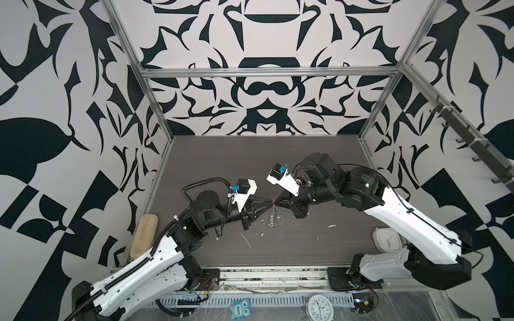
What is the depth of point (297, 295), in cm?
72.2
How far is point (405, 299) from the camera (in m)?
0.712
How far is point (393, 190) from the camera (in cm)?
41.7
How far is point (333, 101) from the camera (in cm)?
110.4
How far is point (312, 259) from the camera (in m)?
0.803
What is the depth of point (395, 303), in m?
0.704
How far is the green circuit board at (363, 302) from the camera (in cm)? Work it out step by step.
Opposite edges: (353, 304), (373, 300)
Real span ~ 6.9 cm
Apparent span = sqrt((373 - 353)**2 + (304 - 300)**2) = 20 px
Focal length ~ 200 px
Depth = focal length * real span / apparent span = 200 * 6.9 / 20 = 69.0 cm
